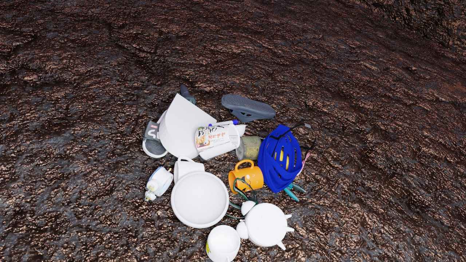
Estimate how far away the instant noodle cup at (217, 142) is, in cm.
116.1
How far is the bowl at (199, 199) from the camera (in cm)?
103.4
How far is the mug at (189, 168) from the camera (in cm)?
111.5
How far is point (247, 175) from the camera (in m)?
1.085
